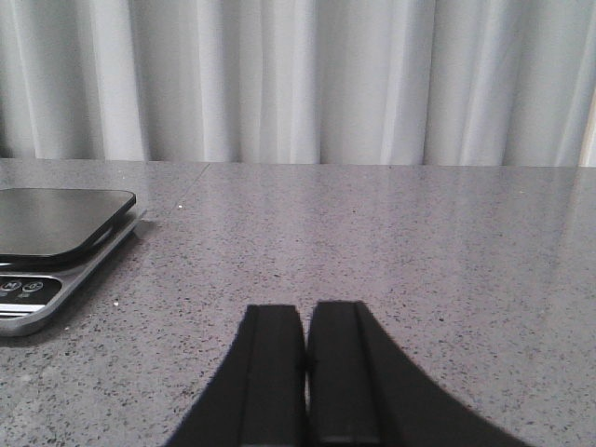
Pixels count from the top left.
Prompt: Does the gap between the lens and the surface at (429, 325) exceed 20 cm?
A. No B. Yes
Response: B

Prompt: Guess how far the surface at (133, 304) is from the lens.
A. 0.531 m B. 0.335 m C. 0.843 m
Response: B

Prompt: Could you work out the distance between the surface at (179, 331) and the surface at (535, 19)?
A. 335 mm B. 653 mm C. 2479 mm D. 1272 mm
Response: B

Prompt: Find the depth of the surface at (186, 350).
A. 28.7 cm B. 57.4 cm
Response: A

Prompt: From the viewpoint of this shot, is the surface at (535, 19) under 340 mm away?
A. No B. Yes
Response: A

